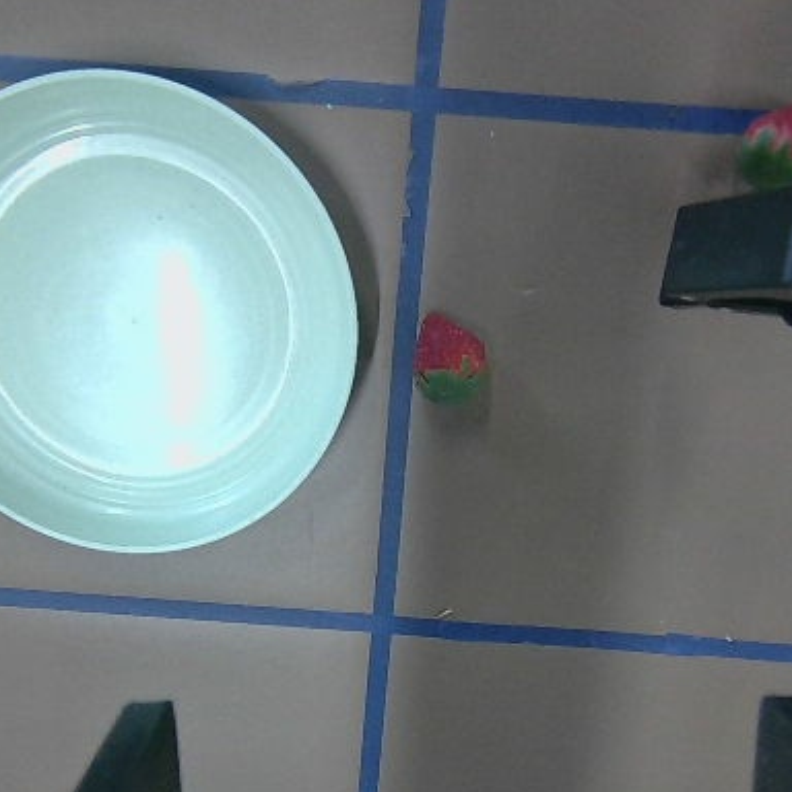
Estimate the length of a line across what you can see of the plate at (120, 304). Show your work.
Real size: about 19.6 cm
Edge pixels: (117, 71), (117, 549)
Size in the image = 549 - 71 = 478 px
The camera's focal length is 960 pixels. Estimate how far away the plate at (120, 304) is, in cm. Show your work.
Depth = focal length * real size / size in the image = 960 * 19.6 / 478 = 39.4 cm
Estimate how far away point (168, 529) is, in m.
0.43
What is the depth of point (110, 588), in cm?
46.0
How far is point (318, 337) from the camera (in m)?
0.40
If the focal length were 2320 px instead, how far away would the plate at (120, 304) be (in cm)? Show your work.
Depth = focal length * real size / size in the image = 2320 * 19.6 / 478 = 95.1 cm
